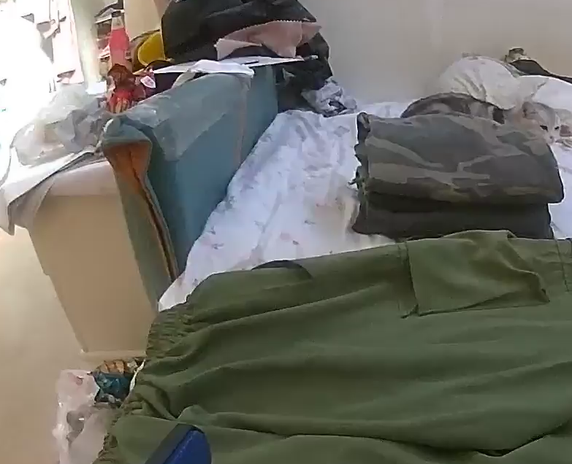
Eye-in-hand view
What distance separates the point at (307, 228) from the camera?
A) 63 cm
B) 91 cm
-> A) 63 cm
Is the point at (394, 321) at less than 100 cm from the camera?
A) No
B) Yes
-> B) Yes
How much further from the lens than the point at (166, 362) is the point at (150, 227)?
A) 15 cm
B) 28 cm
C) 8 cm
-> A) 15 cm
The point at (150, 227) from the point at (336, 280), distance?
A) 24 cm
B) 44 cm
-> A) 24 cm
Which is closer to where the photo was taken from, the point at (337, 263) or the point at (342, 52)?
A) the point at (342, 52)
B) the point at (337, 263)
-> B) the point at (337, 263)
